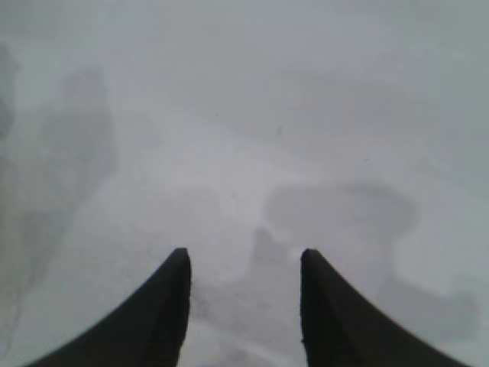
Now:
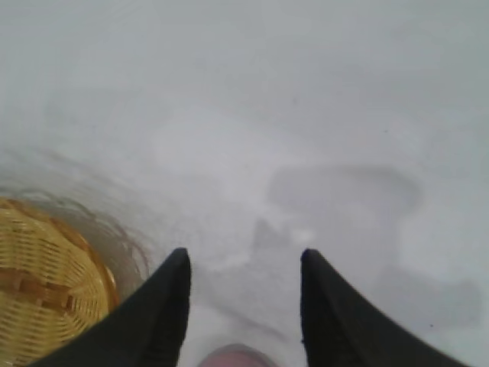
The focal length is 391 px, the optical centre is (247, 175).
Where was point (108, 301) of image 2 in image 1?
hidden
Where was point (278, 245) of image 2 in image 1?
[274, 260]
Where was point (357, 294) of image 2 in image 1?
on the gripper
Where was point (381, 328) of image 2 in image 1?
on the gripper
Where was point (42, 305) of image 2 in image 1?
out of view
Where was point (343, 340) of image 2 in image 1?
on the gripper
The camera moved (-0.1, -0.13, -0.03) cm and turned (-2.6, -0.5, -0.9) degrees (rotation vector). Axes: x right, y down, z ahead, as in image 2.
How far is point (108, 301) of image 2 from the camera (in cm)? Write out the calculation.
Same point in image 1: hidden, so can't triangulate
Depth ~ 22.8 cm
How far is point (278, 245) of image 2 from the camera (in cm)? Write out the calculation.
Same point in image 1: (274, 260)
Lens distortion: small
With the camera's turn undone = (274, 260) rotated by (2.6, 0.5, 0.9) degrees = (276, 242)
Shift in y = 242 - 245 = -3 px, too small to triangulate
Depth ~ 23.3 cm
